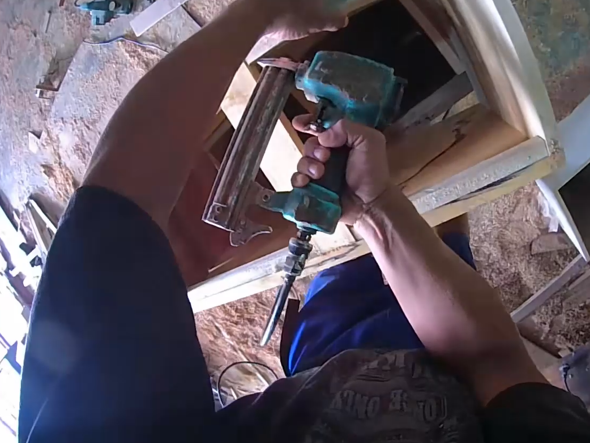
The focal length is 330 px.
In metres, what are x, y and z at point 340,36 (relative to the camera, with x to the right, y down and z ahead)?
(0.159, -0.711, 1.107)

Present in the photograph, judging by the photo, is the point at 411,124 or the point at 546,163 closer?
the point at 546,163

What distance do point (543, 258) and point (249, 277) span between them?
1246 mm

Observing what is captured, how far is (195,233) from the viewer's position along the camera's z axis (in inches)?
26.95

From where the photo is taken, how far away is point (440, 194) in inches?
15.25

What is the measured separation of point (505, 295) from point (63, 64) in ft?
8.255

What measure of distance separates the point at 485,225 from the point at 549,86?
1.953ft

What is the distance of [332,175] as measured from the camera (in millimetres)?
333

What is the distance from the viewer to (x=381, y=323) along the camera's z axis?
0.523 metres

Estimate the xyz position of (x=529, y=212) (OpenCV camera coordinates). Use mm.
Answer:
(895, -24, 1021)

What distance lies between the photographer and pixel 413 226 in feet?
1.045

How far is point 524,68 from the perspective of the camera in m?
0.272

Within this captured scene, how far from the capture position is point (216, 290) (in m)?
0.572

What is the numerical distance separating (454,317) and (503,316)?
53 mm

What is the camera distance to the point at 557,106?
0.826m

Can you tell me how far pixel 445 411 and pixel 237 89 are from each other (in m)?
0.415

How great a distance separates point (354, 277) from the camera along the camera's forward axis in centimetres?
61.1

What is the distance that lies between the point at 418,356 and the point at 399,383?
7.1cm

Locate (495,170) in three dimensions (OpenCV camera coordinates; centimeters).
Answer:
(25.0, -6.2, 35.1)
